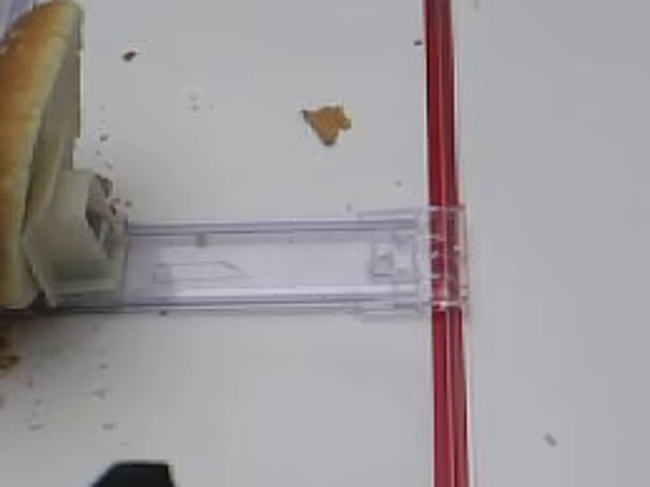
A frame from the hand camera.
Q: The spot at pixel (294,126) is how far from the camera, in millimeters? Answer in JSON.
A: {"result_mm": 448}
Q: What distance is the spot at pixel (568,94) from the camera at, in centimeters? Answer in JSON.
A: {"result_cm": 44.7}
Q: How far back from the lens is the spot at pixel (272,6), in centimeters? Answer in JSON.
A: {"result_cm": 48.5}
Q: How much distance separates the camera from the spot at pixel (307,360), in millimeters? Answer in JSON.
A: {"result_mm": 391}
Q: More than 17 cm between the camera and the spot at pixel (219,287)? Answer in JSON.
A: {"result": true}
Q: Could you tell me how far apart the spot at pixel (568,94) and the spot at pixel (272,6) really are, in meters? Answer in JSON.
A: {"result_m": 0.123}
